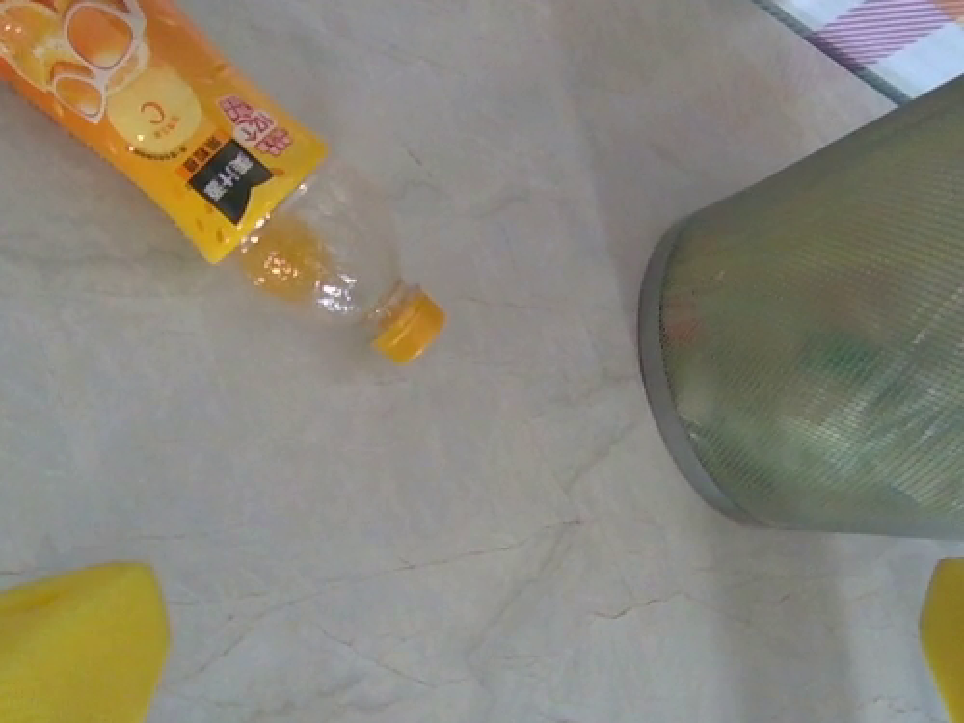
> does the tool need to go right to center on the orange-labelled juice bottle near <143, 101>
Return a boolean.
False
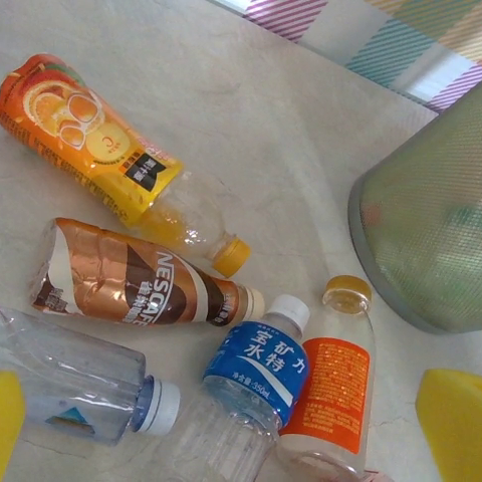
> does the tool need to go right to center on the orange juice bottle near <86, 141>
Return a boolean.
False
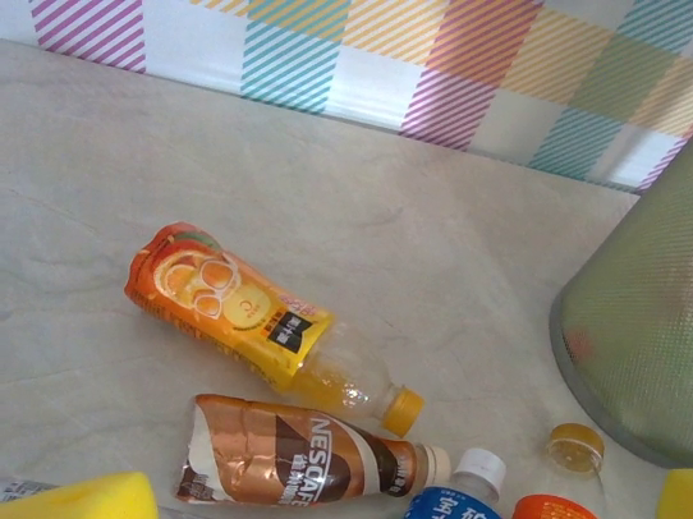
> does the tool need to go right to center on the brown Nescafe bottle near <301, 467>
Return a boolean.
False
